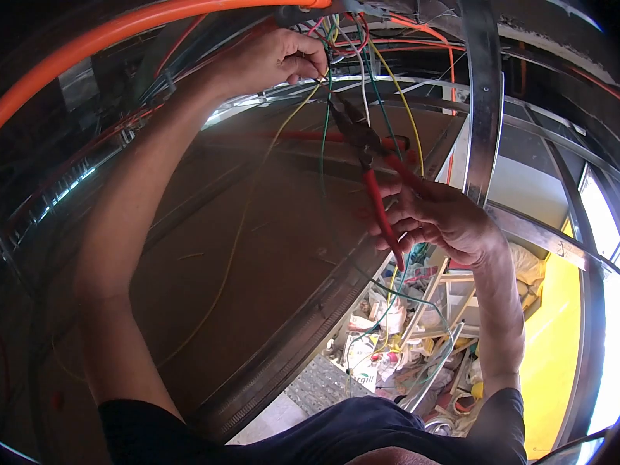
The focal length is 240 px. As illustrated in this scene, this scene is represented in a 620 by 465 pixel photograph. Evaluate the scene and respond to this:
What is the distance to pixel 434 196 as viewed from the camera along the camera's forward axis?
0.738 ft

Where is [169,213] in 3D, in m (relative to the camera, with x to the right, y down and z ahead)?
(-0.336, -0.047, 0.498)

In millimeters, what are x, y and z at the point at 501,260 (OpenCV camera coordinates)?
(217, 30, 203)

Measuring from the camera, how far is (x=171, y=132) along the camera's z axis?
0.171 metres

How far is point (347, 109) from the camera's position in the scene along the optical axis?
0.775ft

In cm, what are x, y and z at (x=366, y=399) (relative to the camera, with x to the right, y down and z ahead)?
(13.5, 38.3, 43.8)

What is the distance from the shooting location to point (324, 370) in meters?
1.486

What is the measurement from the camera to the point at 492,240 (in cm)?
19.3

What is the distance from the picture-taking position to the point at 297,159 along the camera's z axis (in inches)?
18.85

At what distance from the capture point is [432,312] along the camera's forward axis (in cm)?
243.4

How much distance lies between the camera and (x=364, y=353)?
2.608 metres

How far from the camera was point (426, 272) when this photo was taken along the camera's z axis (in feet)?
9.189
